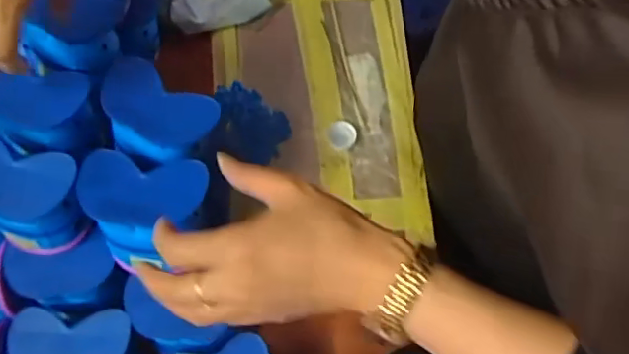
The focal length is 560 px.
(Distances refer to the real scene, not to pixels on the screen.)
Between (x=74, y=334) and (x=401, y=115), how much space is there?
380mm

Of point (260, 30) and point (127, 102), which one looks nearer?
point (127, 102)

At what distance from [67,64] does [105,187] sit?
145 millimetres

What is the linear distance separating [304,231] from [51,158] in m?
0.236

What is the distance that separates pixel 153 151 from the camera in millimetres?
442

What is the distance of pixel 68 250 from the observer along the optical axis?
0.487 m

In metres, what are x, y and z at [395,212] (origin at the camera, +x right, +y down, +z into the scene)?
(0.081, 0.035, 0.570)

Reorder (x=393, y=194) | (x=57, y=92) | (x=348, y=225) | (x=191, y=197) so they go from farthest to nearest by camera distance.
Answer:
(x=393, y=194) > (x=57, y=92) > (x=191, y=197) > (x=348, y=225)

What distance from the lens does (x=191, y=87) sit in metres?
0.653

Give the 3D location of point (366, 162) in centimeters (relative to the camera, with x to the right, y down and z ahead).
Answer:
(5.5, -1.5, 59.4)

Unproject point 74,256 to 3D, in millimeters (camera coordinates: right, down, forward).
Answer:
(-212, 70, 490)

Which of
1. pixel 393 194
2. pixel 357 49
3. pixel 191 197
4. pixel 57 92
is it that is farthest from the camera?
pixel 357 49

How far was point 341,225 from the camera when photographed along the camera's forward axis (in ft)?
1.044

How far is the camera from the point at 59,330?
46.4 centimetres

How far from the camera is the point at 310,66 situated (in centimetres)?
62.4

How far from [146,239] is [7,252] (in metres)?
0.172

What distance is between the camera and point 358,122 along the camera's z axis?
0.606m

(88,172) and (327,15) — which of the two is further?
(327,15)

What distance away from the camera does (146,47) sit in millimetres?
611

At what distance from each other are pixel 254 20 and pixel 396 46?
0.557 feet

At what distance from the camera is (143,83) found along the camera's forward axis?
44.0 centimetres

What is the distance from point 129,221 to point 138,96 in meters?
0.100
